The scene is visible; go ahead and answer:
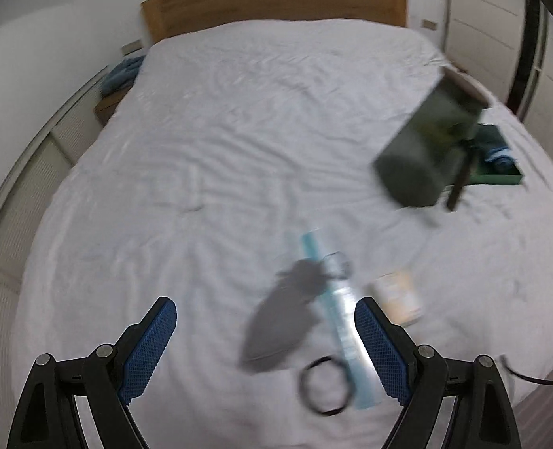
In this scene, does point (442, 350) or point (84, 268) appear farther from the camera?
point (84, 268)

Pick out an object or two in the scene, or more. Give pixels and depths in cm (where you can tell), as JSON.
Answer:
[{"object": "green tray", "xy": [499, 178]}, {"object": "black ring", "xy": [326, 386]}, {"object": "small beige packet", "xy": [396, 296], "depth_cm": 27.3}, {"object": "dark glass jar", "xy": [430, 146]}, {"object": "long pale-blue packet", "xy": [341, 324], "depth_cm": 27.4}, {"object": "white bed", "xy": [222, 158], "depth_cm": 46.4}]

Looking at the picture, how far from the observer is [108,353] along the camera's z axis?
62 millimetres

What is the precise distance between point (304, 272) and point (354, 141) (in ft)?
0.989

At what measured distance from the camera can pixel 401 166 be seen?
1.183 feet

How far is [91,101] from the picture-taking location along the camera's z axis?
130.6cm

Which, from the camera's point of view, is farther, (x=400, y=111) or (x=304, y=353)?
(x=400, y=111)

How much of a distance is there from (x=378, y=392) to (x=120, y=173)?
0.641m

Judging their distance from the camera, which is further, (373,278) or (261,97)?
(261,97)

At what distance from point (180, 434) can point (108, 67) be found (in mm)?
2372

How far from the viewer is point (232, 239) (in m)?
0.361

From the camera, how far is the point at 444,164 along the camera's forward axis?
0.939ft

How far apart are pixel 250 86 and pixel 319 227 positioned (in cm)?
53.1

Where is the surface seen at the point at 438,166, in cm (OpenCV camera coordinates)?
(24.0, -8.8, 29.5)

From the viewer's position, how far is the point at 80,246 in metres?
0.375

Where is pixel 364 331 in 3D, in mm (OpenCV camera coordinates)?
(41, 48, 99)

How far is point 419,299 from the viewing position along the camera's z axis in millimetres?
281

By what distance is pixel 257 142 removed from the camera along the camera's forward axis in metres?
0.481
